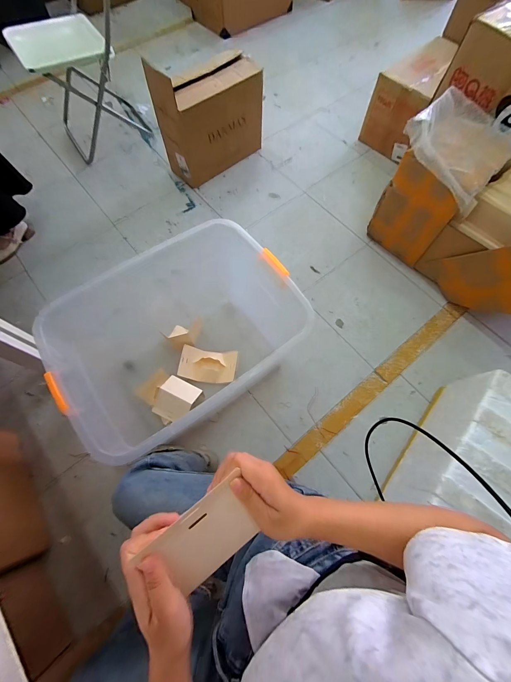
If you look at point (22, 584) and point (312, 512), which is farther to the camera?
point (22, 584)

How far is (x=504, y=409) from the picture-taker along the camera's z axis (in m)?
0.782

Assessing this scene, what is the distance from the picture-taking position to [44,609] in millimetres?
813

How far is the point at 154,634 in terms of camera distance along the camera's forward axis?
0.809 ft

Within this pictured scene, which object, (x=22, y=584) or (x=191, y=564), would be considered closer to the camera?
(x=191, y=564)

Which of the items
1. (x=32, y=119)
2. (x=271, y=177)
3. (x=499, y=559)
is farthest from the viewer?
(x=32, y=119)

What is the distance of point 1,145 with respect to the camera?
1780mm

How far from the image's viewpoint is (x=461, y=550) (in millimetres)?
230

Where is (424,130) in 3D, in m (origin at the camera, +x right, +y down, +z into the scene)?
(0.566, -0.703, 0.932)

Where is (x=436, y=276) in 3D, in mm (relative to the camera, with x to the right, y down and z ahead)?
(798, -284, 1230)

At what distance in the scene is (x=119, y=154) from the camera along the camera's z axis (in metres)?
1.586

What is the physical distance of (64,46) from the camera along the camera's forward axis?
1.255 m

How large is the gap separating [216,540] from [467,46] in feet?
5.497

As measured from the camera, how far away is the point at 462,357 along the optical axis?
44.61 inches

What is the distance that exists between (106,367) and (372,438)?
38.72 inches

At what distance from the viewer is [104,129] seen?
5.287ft

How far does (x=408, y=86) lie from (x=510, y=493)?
5.558 feet

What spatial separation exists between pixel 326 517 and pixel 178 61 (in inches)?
105.53

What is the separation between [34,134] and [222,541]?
2536 millimetres

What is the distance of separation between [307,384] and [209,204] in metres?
1.040

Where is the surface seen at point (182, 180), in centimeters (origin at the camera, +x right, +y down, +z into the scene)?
(-38.8, -85.7, 148.8)

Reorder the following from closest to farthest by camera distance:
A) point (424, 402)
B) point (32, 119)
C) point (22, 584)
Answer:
1. point (22, 584)
2. point (424, 402)
3. point (32, 119)

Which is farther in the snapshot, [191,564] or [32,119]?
[32,119]
